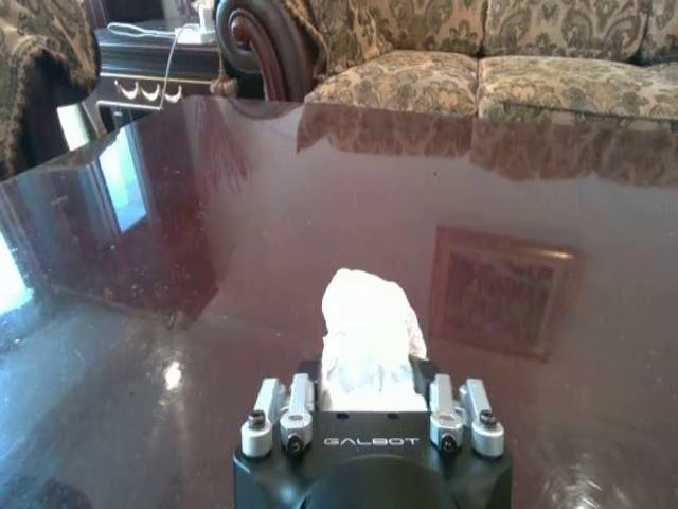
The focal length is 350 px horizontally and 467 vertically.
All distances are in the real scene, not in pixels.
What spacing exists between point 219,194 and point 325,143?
0.190 metres

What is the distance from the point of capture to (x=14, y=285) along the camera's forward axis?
1.025ft

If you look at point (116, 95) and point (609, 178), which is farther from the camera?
point (116, 95)

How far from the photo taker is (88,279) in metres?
0.316

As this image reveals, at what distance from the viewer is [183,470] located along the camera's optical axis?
0.638ft

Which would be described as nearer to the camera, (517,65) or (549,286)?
(549,286)

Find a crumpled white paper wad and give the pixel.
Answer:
(367, 334)

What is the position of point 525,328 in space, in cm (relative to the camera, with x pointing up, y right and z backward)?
(-4.0, 14.1, -26.7)

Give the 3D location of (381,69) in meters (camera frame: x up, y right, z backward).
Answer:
(0.454, 0.120, -1.105)

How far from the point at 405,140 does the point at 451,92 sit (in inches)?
20.80

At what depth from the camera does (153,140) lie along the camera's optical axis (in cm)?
56.2

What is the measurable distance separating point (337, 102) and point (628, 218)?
31.60 inches

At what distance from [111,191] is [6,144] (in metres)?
0.565

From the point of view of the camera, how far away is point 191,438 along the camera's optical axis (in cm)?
21.0

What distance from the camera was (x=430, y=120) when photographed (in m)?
0.617

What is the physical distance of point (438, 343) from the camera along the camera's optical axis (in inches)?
10.09

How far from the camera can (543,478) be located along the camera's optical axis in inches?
7.43

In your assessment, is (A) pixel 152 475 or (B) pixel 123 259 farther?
(B) pixel 123 259
